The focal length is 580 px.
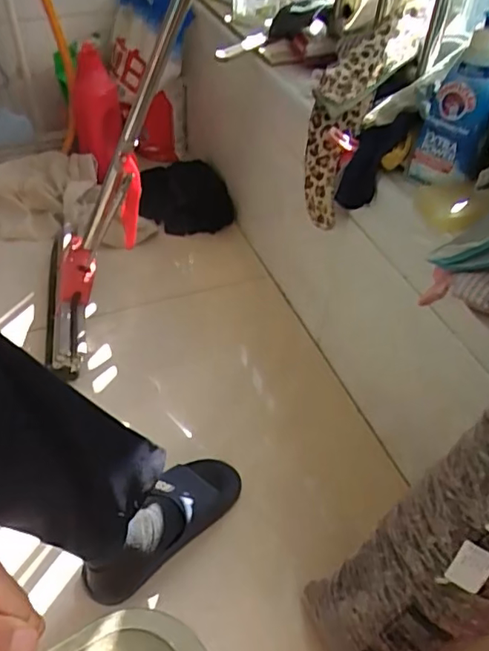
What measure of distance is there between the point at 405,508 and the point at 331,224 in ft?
1.44

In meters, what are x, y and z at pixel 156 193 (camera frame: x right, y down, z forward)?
(-0.195, -0.290, 1.272)

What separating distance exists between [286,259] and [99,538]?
0.63 metres

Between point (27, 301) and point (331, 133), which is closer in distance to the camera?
point (331, 133)

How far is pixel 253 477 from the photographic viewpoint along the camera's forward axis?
0.90m

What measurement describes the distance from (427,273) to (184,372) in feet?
1.51

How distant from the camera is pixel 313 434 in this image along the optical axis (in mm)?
928

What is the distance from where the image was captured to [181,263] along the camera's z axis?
3.890 feet

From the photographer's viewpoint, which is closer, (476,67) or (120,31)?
(476,67)

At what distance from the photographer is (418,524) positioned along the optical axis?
56.3 centimetres

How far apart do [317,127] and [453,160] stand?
0.721 feet

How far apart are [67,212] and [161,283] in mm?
271

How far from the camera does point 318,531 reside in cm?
83.0

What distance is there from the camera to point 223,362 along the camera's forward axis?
1.01 m

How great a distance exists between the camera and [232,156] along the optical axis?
1216 mm

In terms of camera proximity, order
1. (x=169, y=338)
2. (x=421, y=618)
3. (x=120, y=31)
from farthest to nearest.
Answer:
(x=120, y=31) > (x=169, y=338) > (x=421, y=618)

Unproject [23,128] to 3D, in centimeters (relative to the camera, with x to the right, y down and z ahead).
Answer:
(-51.8, -46.0, 134.4)

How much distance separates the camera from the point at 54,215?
1.27 meters

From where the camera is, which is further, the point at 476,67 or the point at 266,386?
the point at 266,386

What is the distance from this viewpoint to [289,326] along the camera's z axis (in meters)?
1.06

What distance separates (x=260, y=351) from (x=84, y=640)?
637 millimetres

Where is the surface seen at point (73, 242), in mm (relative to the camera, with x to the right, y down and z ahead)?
(-307, -147, 1021)

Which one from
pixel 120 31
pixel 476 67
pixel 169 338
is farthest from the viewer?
pixel 120 31
